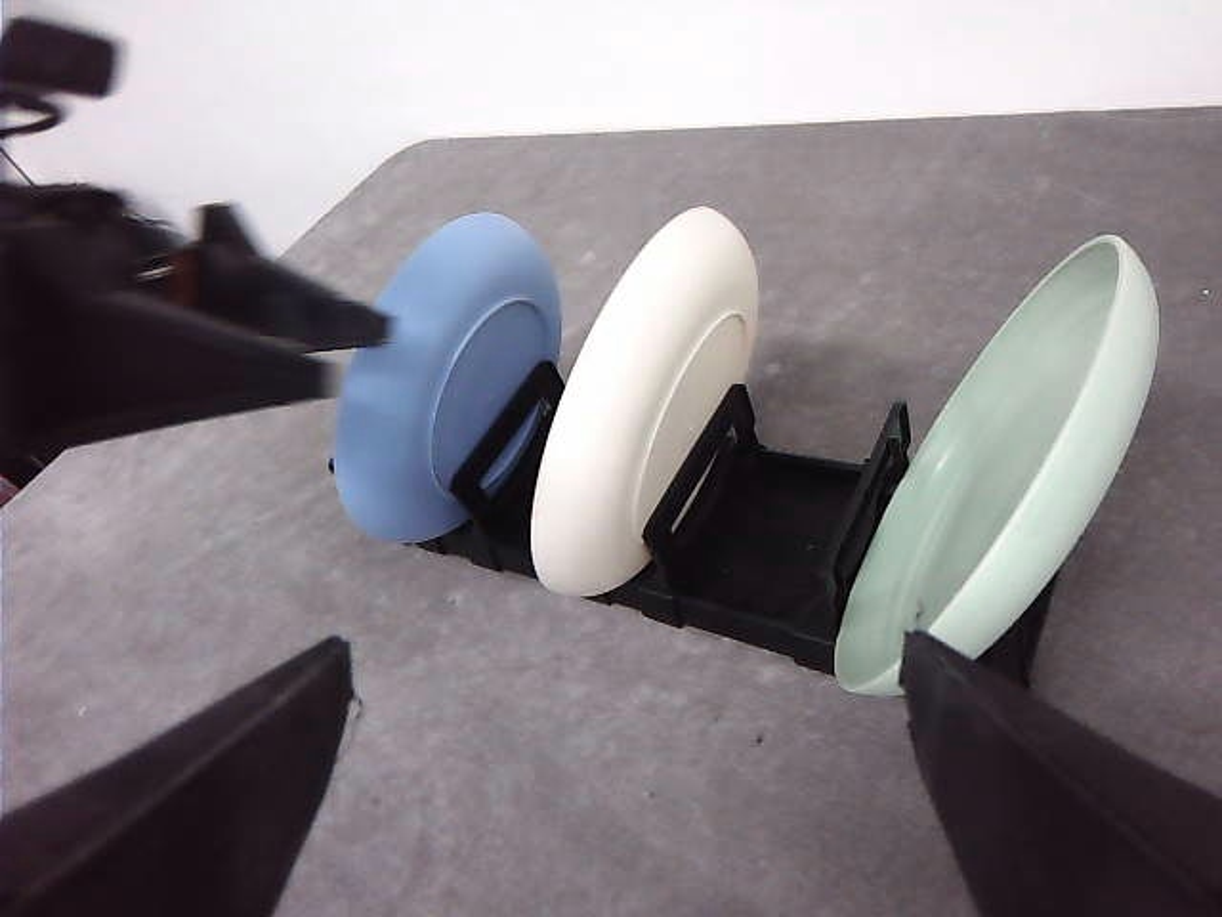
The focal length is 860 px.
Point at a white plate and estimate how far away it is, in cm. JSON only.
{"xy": [673, 335], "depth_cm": 35.7}
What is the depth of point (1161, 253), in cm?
51.4
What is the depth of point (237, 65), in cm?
115.2
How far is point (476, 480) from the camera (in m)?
0.500
